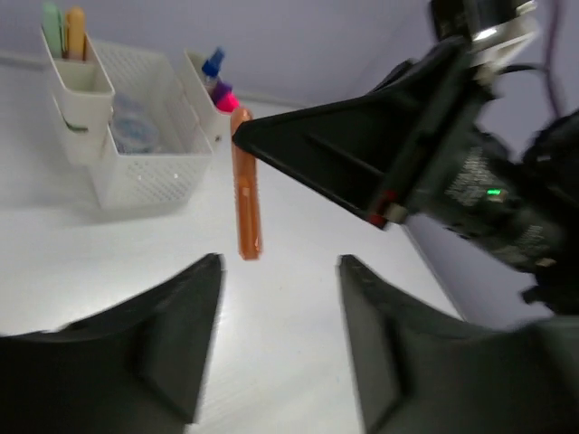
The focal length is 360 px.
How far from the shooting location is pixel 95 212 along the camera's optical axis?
0.425 metres

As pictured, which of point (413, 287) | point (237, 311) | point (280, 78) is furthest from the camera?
point (280, 78)

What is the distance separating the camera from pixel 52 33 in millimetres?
370

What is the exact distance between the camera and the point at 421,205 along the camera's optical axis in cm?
18.6

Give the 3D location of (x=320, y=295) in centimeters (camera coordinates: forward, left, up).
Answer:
(54.8, -4.4, -11.3)

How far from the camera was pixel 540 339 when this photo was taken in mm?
33

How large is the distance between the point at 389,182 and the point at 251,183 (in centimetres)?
7.4

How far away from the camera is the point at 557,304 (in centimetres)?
21.7

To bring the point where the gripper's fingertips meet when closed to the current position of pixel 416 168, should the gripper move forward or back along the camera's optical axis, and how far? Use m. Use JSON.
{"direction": "forward", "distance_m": 0.038}

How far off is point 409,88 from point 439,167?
1.72 inches

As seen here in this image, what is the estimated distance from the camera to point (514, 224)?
0.671 ft

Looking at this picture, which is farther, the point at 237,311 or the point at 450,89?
the point at 237,311

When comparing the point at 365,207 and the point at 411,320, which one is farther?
the point at 365,207

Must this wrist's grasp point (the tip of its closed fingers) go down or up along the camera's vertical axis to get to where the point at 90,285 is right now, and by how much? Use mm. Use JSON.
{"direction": "down", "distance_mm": 52}

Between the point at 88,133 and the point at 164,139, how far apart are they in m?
0.156

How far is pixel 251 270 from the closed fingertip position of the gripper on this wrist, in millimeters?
361

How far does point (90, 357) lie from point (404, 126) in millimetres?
174

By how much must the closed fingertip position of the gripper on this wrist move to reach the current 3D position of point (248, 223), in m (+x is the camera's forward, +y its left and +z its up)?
(0.050, 0.019, 0.015)

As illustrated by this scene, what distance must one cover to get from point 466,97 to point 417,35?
28.97 inches

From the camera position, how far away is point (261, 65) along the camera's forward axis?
2.411 feet

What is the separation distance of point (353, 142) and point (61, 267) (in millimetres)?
343

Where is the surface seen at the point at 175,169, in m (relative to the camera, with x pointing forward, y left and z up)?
(0.433, 0.142, 0.064)

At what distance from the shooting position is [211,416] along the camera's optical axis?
1.201ft

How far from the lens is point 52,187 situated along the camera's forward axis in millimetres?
415

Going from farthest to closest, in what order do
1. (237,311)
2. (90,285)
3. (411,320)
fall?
1. (237,311)
2. (90,285)
3. (411,320)

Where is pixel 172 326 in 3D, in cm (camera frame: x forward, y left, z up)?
(9.4, 3.2, -2.8)
